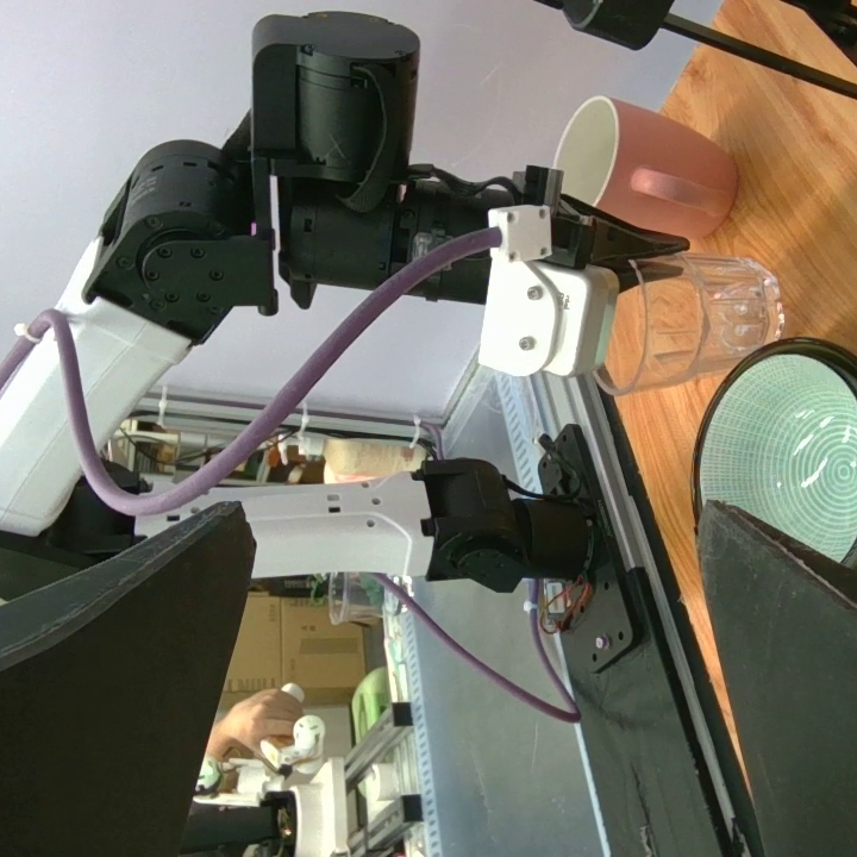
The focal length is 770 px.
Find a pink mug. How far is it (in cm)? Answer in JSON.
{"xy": [640, 164], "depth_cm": 46.2}
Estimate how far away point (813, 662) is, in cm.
9.5
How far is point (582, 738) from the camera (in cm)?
61.2
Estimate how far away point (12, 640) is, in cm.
7.9
